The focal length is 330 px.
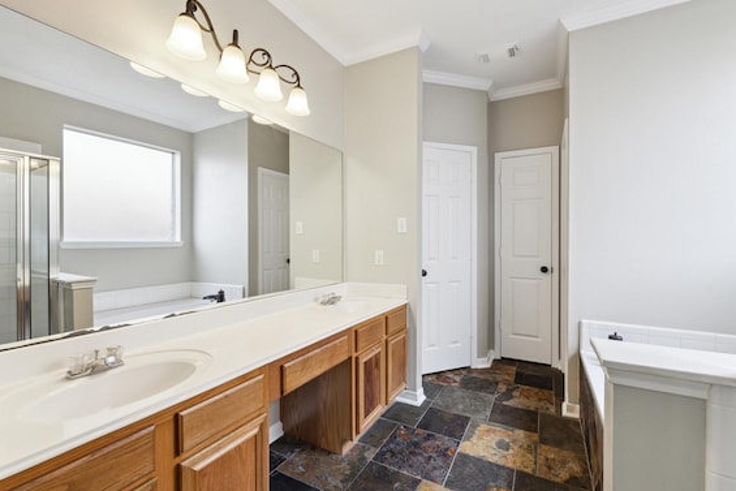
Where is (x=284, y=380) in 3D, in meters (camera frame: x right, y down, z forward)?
(-0.34, 0.55, 1.33)

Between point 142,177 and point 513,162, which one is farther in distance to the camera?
point 513,162

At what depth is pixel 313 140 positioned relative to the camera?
2.33 m

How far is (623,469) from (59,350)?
181 centimetres

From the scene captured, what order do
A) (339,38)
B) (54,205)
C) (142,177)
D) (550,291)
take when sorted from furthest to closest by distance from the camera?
(550,291)
(339,38)
(142,177)
(54,205)

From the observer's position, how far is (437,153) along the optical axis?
3.03m

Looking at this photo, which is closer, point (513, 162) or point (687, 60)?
point (687, 60)

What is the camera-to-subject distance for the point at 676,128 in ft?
6.61

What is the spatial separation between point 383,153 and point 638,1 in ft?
6.04

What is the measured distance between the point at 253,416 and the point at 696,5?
3250mm

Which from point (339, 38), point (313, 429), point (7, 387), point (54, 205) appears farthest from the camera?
point (339, 38)

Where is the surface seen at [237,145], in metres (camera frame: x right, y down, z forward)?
(-0.71, -0.54, 1.78)

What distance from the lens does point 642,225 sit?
2083 millimetres

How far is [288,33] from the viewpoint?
213 centimetres

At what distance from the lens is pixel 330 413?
1887 mm

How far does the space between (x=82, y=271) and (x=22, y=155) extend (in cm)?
42

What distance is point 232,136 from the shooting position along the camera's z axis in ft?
5.75

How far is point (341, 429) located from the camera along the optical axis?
186 centimetres

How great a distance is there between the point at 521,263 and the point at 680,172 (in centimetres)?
146

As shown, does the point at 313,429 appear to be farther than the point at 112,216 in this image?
Yes

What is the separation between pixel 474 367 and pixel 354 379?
5.66ft

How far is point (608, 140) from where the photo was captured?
2166 mm

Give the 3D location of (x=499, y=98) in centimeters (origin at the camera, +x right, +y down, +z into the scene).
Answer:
(135, -150, 334)
